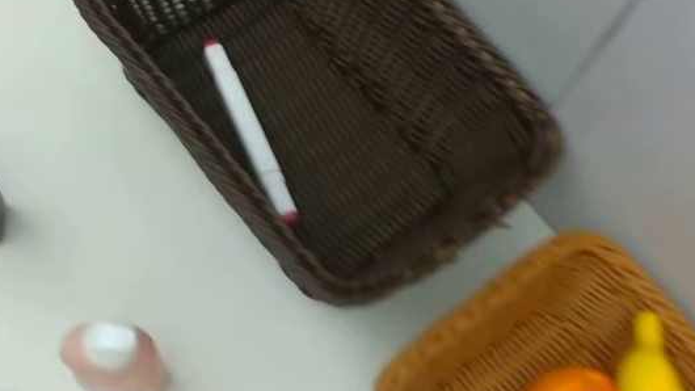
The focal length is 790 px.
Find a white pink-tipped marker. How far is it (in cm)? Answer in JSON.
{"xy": [248, 126], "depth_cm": 54.3}
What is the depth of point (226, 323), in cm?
51.8
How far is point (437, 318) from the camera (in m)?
0.54
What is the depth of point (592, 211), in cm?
52.0
